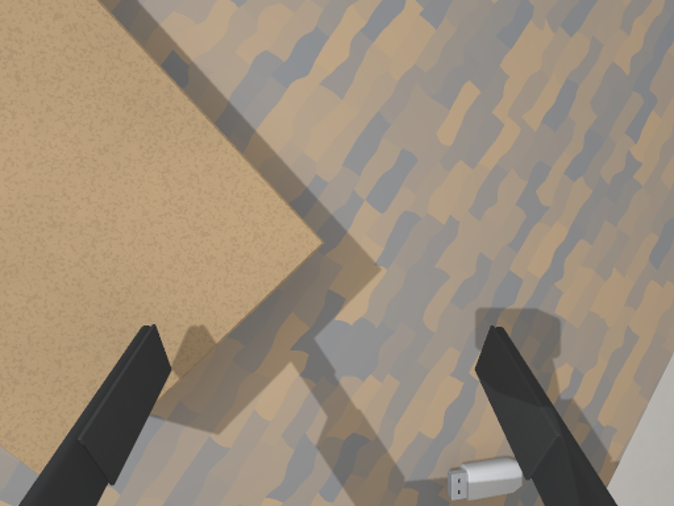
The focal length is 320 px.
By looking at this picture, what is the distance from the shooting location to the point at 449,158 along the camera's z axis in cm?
18.2

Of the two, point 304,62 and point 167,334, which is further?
point 304,62

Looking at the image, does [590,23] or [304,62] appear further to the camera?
[590,23]

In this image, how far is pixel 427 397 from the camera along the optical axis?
0.18m

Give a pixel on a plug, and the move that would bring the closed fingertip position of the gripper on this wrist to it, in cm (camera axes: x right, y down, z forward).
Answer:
(485, 478), offset (8.5, 9.5, 8.0)

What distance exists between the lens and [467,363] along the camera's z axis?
184 millimetres

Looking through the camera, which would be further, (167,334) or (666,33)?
(666,33)

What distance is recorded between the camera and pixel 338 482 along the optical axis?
0.554 feet

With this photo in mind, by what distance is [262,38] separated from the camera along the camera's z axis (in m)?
0.16

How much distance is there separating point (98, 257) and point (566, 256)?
0.24 meters

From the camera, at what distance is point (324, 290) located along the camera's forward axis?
16.7cm

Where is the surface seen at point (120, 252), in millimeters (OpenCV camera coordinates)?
(-67, 0, 100)

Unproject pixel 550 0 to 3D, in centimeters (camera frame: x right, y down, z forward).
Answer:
(13.0, -15.3, 19.6)

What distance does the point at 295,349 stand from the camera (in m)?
0.16

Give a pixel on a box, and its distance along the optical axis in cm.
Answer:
[115,219], 10.0 cm

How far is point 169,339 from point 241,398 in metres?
0.07

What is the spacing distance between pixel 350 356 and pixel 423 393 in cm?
4.7

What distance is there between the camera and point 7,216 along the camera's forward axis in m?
0.09

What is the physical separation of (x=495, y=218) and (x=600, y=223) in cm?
7.6
